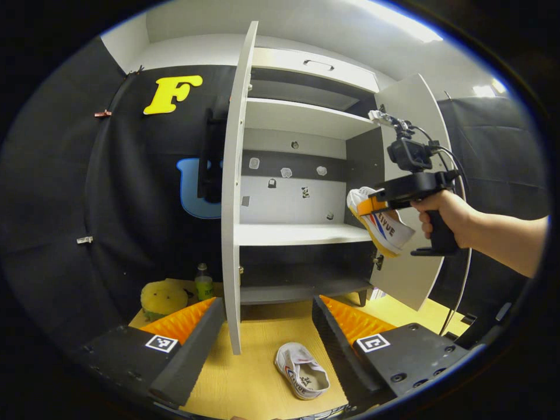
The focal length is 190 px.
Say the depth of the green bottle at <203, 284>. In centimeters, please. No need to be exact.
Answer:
51 centimeters.
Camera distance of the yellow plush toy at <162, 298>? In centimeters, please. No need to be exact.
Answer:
42 centimeters.
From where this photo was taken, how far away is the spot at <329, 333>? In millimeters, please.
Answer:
94 millimeters.
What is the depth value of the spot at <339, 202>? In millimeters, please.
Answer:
819 millimeters.
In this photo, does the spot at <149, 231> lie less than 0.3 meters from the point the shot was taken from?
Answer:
No.
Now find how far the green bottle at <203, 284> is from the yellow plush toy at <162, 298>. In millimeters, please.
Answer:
148 millimeters.
